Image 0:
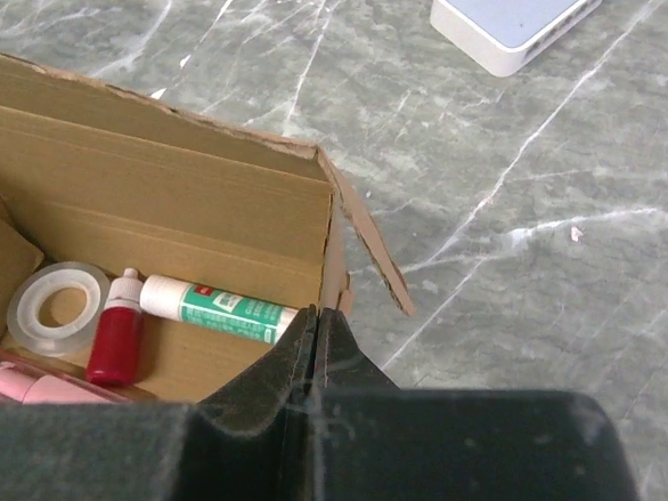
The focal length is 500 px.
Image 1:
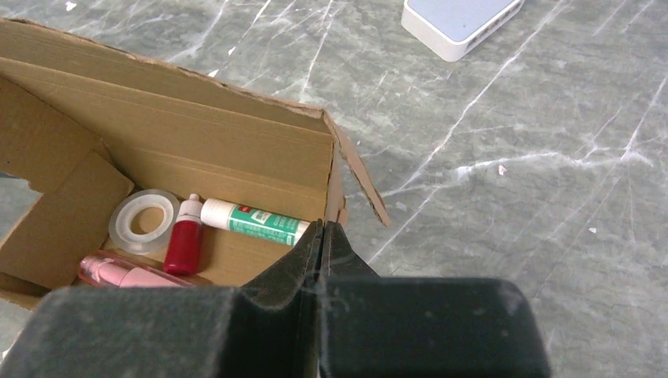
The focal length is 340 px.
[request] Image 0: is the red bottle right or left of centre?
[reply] left
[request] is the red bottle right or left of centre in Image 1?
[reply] left
